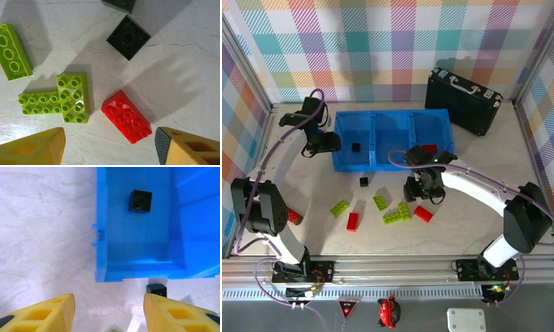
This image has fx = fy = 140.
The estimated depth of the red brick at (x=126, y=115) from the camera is 16 cm.
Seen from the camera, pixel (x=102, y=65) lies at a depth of 17 cm.
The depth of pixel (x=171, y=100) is 17 cm.
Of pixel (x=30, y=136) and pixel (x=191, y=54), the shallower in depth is pixel (x=30, y=136).
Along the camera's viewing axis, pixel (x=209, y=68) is 16 cm out.
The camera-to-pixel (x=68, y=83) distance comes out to 16 cm.
